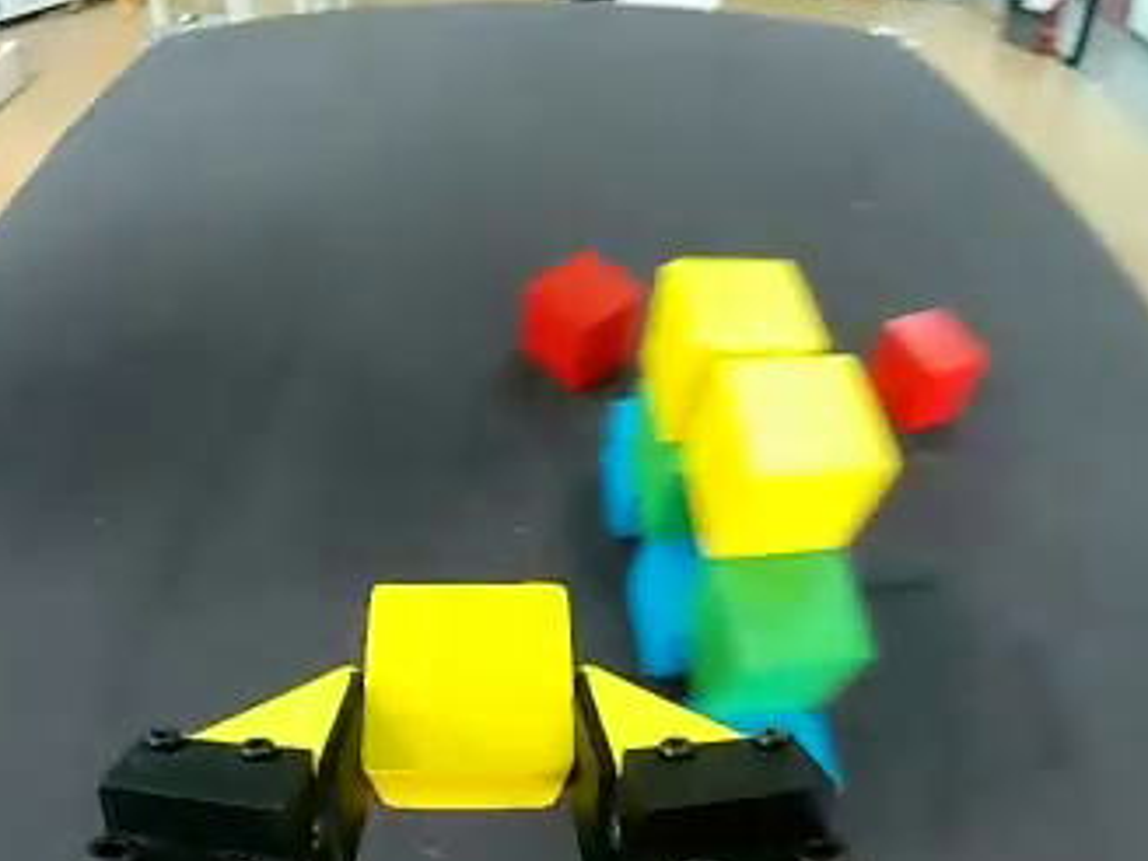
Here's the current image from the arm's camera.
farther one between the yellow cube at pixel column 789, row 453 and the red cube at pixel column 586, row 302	red cube
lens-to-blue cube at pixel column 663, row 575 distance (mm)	179
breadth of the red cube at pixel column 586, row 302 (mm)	43
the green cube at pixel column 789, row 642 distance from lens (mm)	133
